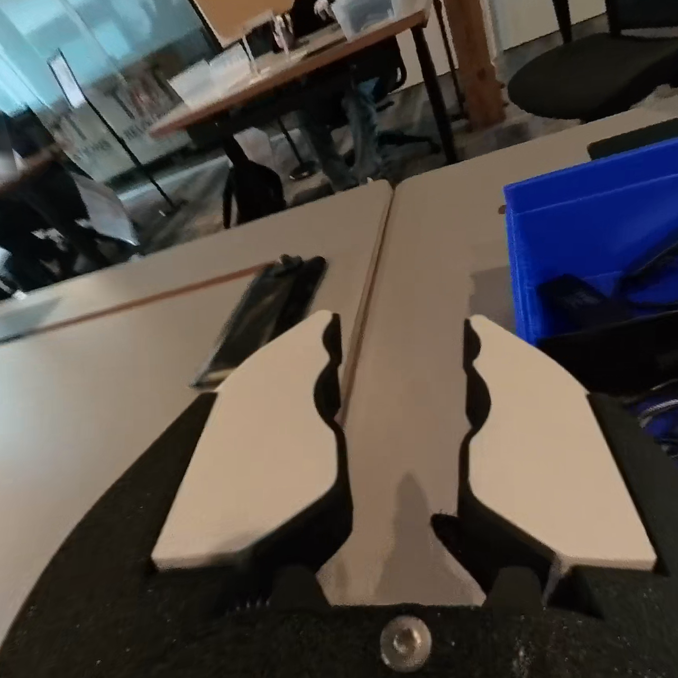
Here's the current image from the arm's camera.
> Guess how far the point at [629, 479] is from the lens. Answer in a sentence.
The depth of the point at [629, 479] is 65 mm.
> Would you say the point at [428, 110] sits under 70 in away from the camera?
nope
